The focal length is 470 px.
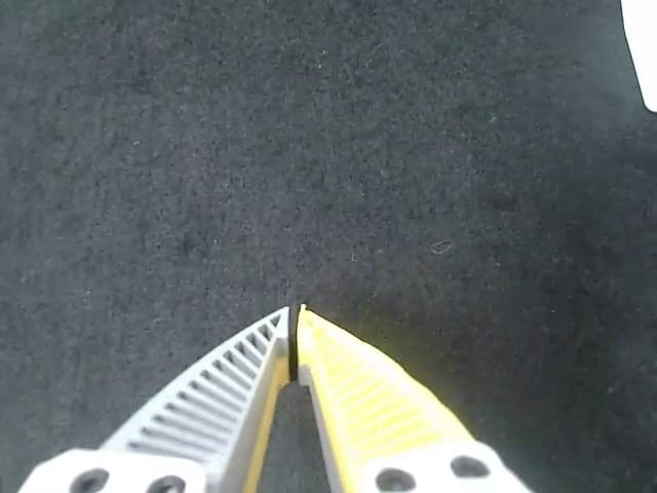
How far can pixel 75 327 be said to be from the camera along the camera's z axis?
0.500ft

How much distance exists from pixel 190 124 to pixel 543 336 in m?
0.138

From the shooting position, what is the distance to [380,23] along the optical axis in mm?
176

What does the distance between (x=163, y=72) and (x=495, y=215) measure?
5.10 inches

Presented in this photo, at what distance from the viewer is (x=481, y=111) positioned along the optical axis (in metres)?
0.165

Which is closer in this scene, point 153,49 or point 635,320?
point 635,320

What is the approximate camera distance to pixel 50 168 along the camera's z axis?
0.166m

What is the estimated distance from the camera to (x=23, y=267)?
0.158 meters

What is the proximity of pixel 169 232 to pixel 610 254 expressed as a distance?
14.5 centimetres

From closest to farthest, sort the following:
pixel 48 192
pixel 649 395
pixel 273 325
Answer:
pixel 273 325, pixel 649 395, pixel 48 192

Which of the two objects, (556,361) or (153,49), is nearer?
(556,361)

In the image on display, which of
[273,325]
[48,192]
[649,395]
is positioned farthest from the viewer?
[48,192]

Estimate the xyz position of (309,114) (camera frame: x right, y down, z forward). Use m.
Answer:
(-0.003, -0.046, 0.168)

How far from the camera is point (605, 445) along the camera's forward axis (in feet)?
0.453

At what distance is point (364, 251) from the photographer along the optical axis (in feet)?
0.508

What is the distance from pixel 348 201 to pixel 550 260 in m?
0.068

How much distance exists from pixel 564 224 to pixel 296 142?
0.094 metres

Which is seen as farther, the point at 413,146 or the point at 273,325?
the point at 413,146

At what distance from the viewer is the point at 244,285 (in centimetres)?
15.4

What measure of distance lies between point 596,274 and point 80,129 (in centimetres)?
18.4

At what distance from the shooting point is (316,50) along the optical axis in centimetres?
17.4

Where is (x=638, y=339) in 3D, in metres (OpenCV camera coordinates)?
(0.099, 0.030, 0.145)

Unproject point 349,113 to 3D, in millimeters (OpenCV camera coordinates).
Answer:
(11, -46, 167)
